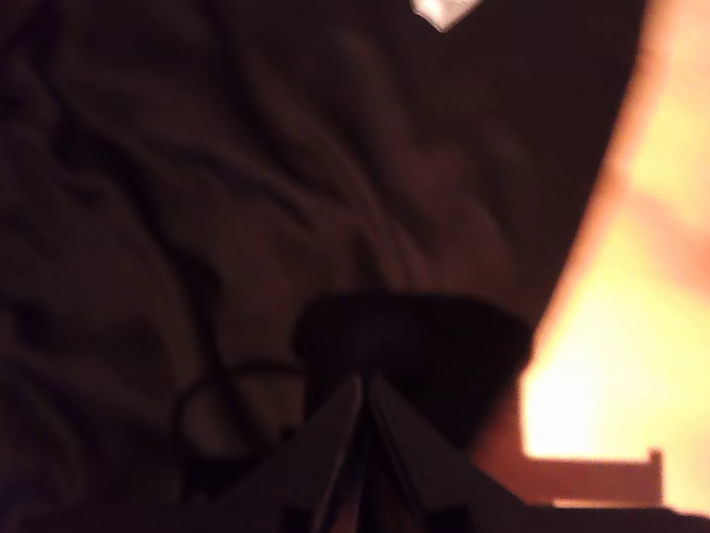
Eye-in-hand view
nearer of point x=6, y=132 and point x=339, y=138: Point x=339, y=138
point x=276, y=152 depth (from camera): 0.294 m
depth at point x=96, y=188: 0.312 m
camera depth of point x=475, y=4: 0.292 m
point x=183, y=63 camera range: 0.322 m
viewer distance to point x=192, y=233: 0.292 m
